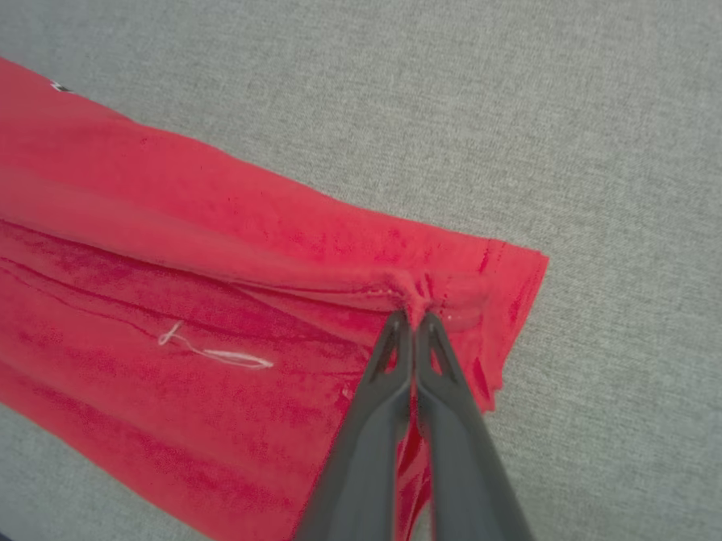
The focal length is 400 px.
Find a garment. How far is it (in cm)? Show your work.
Pixel: (142, 285)
Edges: (85, 454), (210, 146)
Size in the image = √((210 - 85)² + (454 - 146)²) = 332 px
Actual size ≈ 13.7 cm
Depth = focal length · actual size / size in the image = 400 · 13.7 / 332 = 16.5 cm
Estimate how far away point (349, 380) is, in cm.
14.5
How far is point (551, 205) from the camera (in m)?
0.156
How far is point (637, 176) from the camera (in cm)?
15.6
